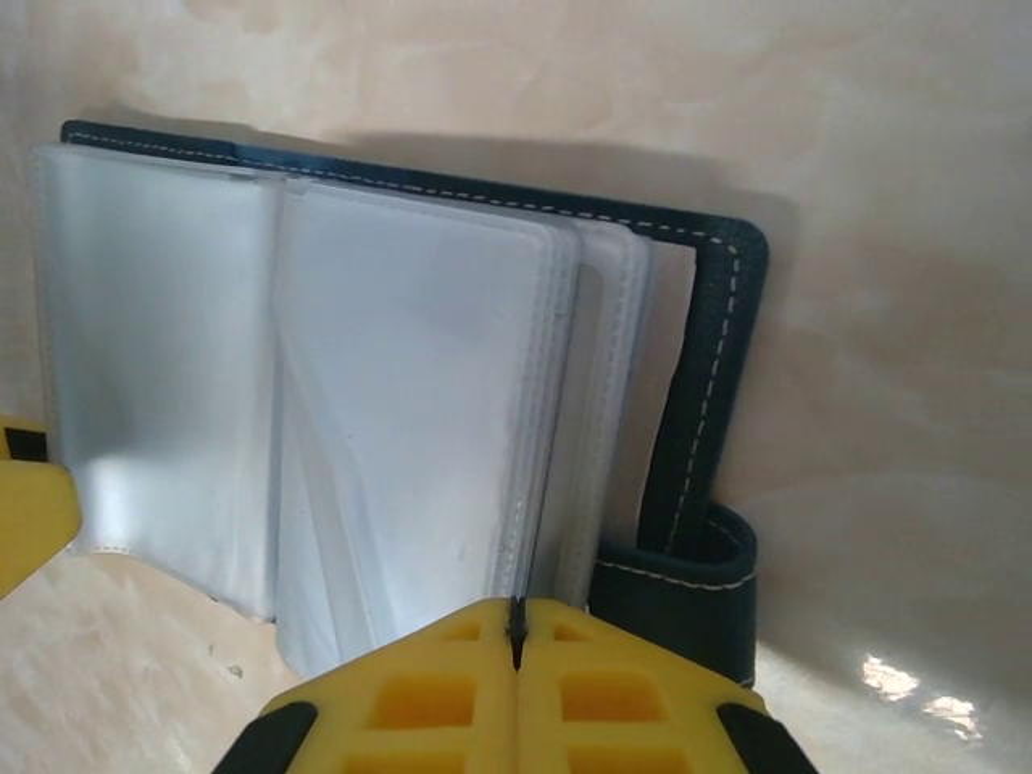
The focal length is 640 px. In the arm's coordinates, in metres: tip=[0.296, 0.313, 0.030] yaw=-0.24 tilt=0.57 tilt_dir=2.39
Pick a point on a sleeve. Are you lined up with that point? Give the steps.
Sleeve: pixel (420, 420)
Going straight down, the gripper lands at: (574, 579)
Gap right in the image ≈ -0.019 m
Gap up in the image ≈ 0.030 m
Image right, in the arm's axes = (cos(yaw), sin(yaw)) = (cos(-0.24), sin(-0.24)) = (0.971, -0.238)
Image up, in the arm's axes = (-sin(yaw), cos(yaw)) = (0.238, 0.971)
Move = gap right * image right + gap up * image up = -0.019 * (0.971, -0.238) + 0.030 * (0.238, 0.971) = (-0.011, 0.034) m
New position = tip + move = (0.296, 0.313) + (-0.011, 0.034) = (0.285, 0.347) m
Length of the move = sqrt((-0.011)^2 + 0.034^2) = 0.036 m
Lined up (within 0.02 m)? 0.036 >= 0.02, so no
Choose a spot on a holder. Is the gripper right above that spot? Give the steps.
Holder: pixel (710, 371)
Going straight down, the gripper lands at: (574, 579)
Gap right in the image ≈ 0.022 m
Gap up in the image ≈ 0.038 m
Image right, in the arm's axes = (cos(yaw), sin(yaw)) = (cos(-0.24), sin(-0.24)) = (0.971, -0.238)
Image up, in the arm's axes = (-sin(yaw), cos(yaw)) = (0.238, 0.971)
Move = gap right * image right + gap up * image up = 0.022 * (0.971, -0.238) + 0.038 * (0.238, 0.971) = (0.030, 0.032) m
New position = tip + move = (0.296, 0.313) + (0.030, 0.032) = (0.326, 0.345) m
Length of the move = sqrt(0.030^2 + 0.032^2) = 0.044 m
Lined up (within 0.02 m)? 0.044 >= 0.02, so no
